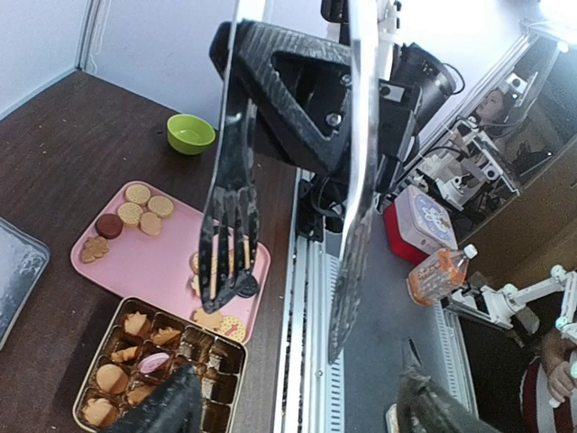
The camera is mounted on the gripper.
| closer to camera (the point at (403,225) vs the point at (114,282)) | The point at (114,282). |
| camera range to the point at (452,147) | 79.1 centimetres. |
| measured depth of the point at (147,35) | 64.0 centimetres. |
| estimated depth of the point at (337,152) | 13.5 centimetres. |
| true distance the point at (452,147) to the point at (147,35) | 91.4 centimetres. |
